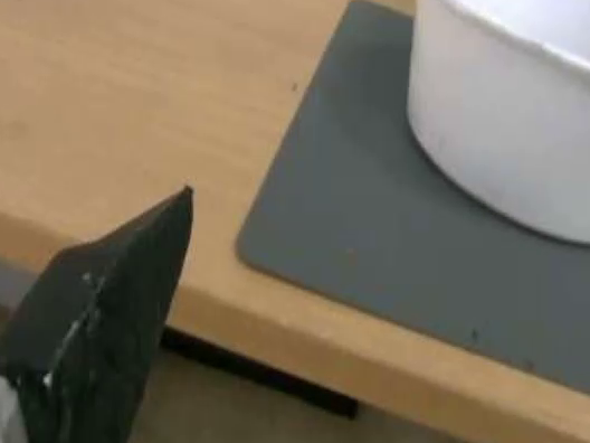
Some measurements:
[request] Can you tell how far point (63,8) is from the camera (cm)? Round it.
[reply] 45 centimetres.
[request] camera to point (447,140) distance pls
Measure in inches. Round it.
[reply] The camera is 14 inches from point (447,140).
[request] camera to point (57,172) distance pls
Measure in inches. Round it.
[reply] Looks like 12 inches.
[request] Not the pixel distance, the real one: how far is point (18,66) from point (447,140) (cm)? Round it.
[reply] My estimate is 28 centimetres.
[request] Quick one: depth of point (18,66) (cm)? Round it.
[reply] Point (18,66) sits about 38 centimetres away.
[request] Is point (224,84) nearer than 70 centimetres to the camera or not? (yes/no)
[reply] Yes
